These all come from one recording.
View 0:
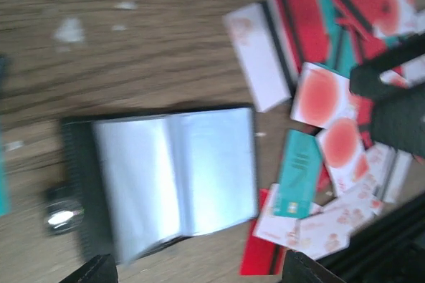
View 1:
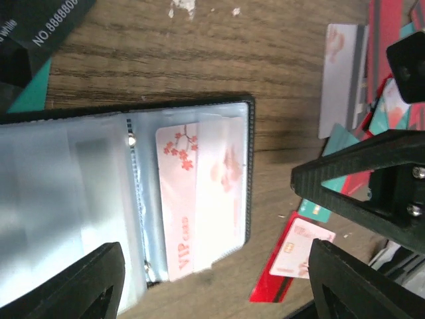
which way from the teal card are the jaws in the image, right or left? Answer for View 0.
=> left
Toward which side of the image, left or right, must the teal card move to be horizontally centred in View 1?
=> right
